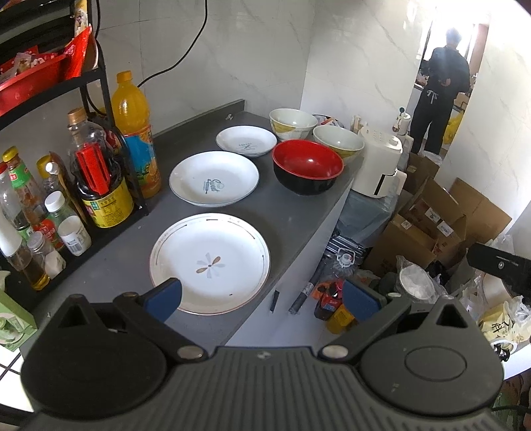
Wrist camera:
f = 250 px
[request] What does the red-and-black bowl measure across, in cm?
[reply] 15.8 centimetres
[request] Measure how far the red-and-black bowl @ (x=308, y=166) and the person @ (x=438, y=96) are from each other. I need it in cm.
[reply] 182.7 centimetres
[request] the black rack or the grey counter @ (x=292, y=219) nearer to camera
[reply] the black rack
